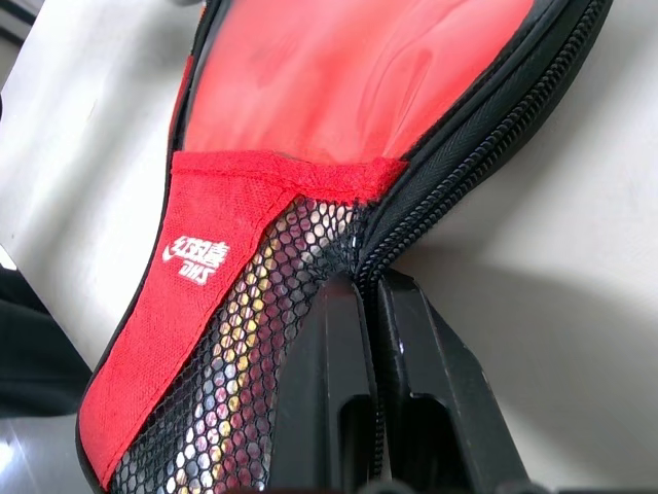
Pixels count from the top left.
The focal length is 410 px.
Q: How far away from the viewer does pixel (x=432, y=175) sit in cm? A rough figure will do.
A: 8 cm
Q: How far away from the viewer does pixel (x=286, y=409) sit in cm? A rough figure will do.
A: 6 cm
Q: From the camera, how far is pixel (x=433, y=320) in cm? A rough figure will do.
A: 7 cm
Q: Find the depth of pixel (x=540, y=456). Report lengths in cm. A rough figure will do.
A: 8 cm
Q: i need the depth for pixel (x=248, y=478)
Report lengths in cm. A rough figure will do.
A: 9 cm
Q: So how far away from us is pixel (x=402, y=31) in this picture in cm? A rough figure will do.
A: 11 cm
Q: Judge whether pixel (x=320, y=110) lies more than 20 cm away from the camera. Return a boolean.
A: False
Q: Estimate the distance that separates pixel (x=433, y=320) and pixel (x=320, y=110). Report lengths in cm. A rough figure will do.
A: 8 cm
